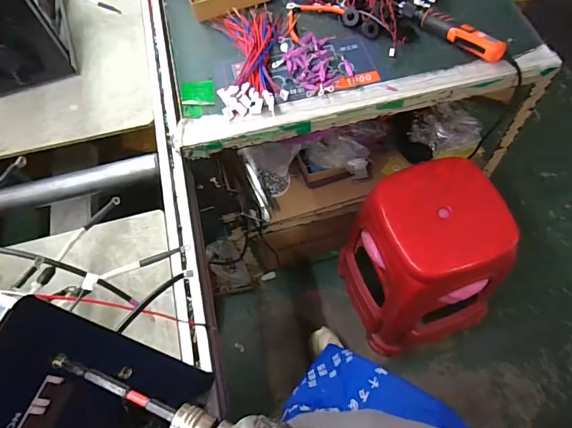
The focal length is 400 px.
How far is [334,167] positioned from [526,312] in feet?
2.74

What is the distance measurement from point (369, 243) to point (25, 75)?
2.619 feet

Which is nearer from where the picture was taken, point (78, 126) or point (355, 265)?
point (78, 126)

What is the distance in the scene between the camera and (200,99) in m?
0.80

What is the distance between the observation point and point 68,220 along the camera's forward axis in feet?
3.34

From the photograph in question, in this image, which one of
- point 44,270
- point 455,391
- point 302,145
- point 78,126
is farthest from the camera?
point 455,391

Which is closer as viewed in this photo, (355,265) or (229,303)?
(355,265)

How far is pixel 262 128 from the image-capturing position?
2.496ft

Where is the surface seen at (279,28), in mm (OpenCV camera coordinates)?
(-12, -397, 859)

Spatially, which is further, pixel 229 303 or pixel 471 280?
pixel 229 303

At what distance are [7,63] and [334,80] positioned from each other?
2.099ft

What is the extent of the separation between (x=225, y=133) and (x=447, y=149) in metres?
0.67

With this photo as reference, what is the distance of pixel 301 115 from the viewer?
0.75m

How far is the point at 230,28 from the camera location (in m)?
0.87

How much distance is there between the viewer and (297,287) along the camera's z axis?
4.451ft

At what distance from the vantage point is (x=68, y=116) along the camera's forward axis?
0.83 metres

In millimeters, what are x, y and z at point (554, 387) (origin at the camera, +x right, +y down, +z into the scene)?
(841, 546, 1185)

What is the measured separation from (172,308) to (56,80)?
573 mm

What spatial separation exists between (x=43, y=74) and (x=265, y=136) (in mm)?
461

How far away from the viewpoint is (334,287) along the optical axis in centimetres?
133.6

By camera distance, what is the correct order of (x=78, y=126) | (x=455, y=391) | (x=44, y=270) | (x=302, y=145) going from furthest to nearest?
(x=455, y=391)
(x=302, y=145)
(x=78, y=126)
(x=44, y=270)

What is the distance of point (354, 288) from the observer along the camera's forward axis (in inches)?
45.62

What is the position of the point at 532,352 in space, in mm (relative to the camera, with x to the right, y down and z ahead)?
(798, 449, 1230)
